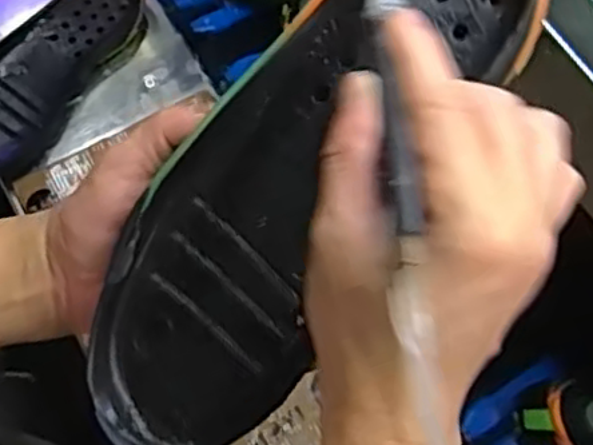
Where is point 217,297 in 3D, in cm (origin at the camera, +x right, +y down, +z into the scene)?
(-3.7, 3.3, 37.5)

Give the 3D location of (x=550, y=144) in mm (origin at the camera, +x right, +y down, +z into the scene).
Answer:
(91, -29, 305)

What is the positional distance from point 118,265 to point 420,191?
15.4 cm

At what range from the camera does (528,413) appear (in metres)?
0.687

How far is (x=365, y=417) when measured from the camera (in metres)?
0.290

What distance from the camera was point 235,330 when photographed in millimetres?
370

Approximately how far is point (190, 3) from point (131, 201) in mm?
548

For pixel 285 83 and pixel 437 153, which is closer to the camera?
pixel 437 153

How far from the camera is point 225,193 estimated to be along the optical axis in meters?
0.369

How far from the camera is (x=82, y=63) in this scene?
2.511ft

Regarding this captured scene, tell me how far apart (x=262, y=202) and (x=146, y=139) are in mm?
61

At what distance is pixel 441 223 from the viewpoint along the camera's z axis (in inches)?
10.61

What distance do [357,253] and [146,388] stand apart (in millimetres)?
133

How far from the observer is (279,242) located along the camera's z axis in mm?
373

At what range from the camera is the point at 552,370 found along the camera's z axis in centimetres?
74.7

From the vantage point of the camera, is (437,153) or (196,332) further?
(196,332)

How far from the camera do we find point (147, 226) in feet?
1.208

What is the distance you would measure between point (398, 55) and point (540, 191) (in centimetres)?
6.8

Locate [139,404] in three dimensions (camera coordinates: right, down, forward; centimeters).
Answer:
(-7.0, 7.8, 36.3)

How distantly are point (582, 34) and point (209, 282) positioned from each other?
0.237 meters
